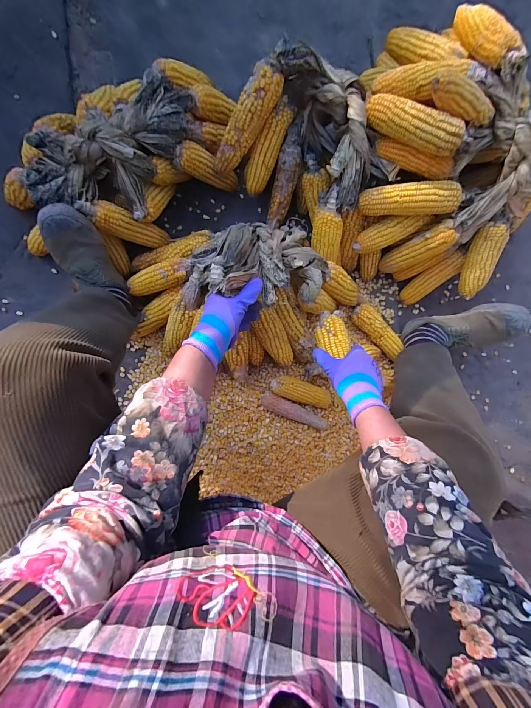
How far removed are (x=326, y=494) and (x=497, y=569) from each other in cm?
21.0

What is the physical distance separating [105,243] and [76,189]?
0.107 meters

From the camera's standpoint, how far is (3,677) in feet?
0.404

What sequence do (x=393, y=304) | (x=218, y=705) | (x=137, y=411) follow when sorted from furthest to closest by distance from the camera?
1. (x=393, y=304)
2. (x=137, y=411)
3. (x=218, y=705)

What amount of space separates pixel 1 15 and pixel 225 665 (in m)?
1.276

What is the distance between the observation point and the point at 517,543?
52.7 centimetres

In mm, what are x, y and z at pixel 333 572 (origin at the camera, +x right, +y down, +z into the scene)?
(82, 263, 359)

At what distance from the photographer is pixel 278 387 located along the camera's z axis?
0.662m

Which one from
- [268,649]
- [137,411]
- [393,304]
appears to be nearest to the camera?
[268,649]

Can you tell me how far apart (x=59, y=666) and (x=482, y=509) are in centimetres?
44.5

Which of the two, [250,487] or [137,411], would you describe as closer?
[137,411]

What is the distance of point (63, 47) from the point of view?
28.69 inches

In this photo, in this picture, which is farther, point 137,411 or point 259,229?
point 259,229

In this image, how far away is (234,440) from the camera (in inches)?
26.68

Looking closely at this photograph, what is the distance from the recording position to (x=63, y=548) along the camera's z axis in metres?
0.200

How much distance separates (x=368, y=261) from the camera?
2.433ft

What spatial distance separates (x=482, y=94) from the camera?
0.504 meters

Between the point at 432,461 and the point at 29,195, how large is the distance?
32.64 inches

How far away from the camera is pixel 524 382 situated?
85.6 centimetres

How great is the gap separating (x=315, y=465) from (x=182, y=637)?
2.056 feet

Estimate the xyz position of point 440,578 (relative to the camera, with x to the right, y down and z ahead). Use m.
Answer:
(0.158, 0.202, 0.267)

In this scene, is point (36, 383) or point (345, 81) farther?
point (345, 81)

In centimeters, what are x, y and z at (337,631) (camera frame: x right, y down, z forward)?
(4.4, 17.2, 18.4)
